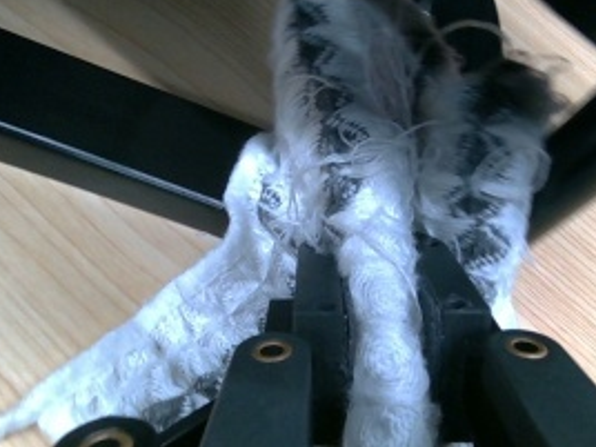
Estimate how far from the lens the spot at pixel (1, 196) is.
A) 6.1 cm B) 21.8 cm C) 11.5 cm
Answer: C
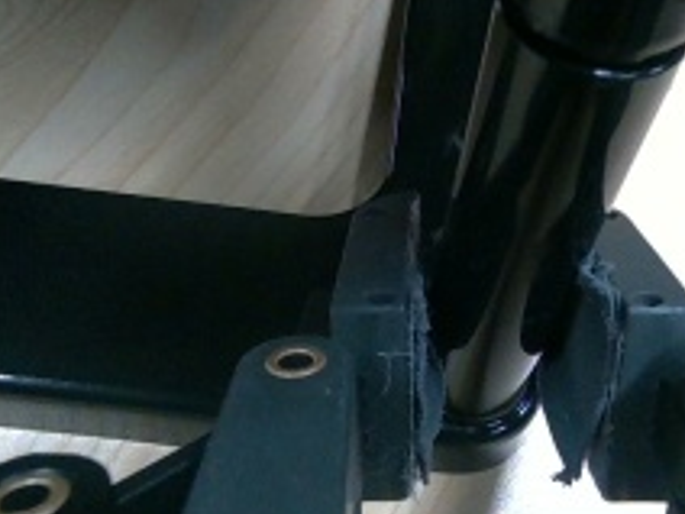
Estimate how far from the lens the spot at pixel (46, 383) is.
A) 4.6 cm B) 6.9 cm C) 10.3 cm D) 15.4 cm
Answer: C
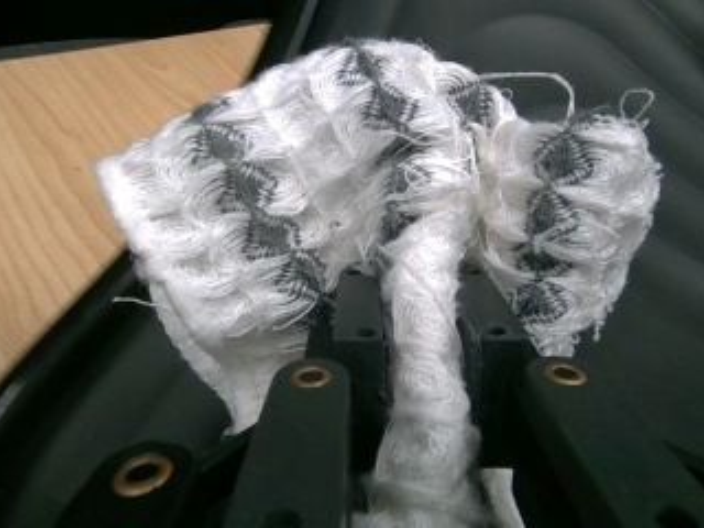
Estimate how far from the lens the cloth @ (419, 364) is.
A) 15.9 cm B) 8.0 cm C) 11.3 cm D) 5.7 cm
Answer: B
